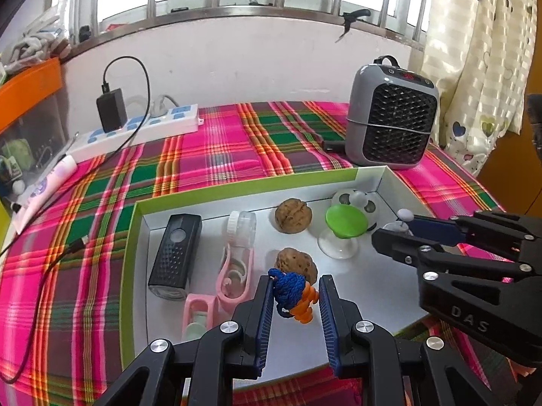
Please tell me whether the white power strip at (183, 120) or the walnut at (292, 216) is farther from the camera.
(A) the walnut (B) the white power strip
B
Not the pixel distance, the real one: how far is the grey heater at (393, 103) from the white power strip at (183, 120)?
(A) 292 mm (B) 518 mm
A
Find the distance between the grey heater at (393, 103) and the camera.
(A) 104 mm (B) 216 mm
B
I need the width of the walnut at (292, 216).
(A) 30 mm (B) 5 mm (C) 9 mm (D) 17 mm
A
